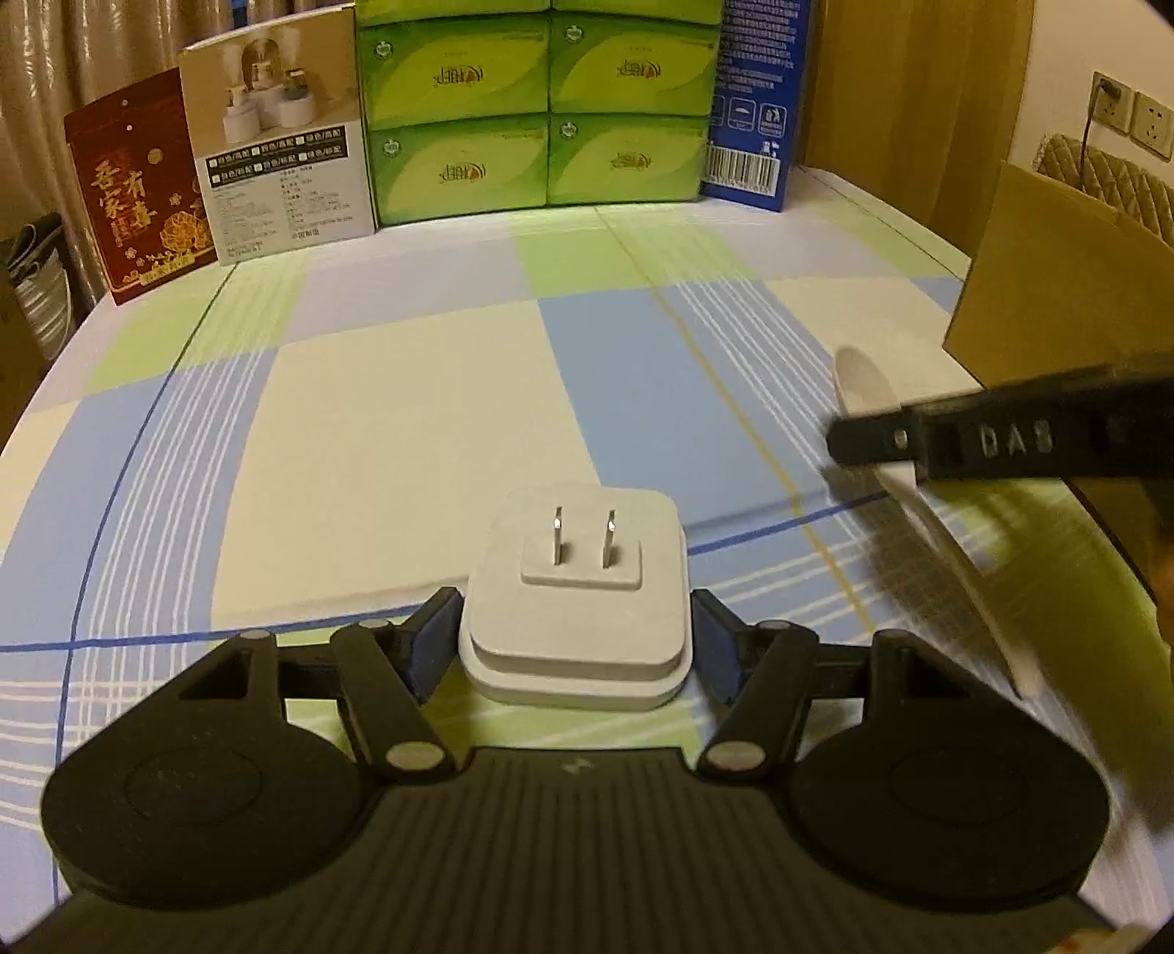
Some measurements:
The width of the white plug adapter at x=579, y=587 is 2.2 in.
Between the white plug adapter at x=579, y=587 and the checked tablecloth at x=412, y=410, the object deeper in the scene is the checked tablecloth.
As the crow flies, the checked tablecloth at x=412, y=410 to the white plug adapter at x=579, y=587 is 5.1 in.
